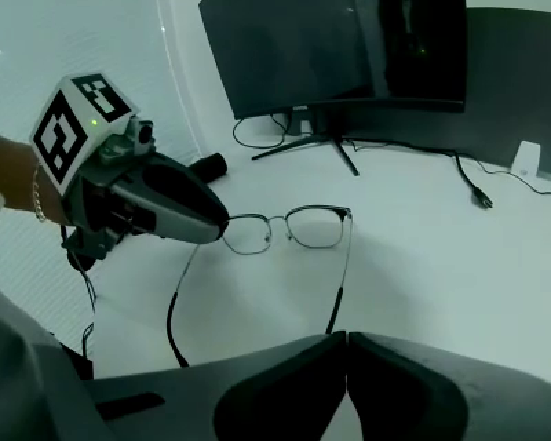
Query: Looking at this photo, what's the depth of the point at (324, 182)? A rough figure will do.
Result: about 0.35 m
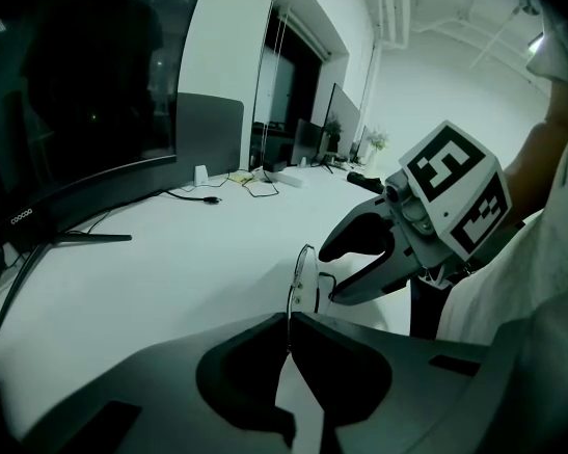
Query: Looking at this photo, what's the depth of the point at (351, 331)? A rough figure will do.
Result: about 0.06 m
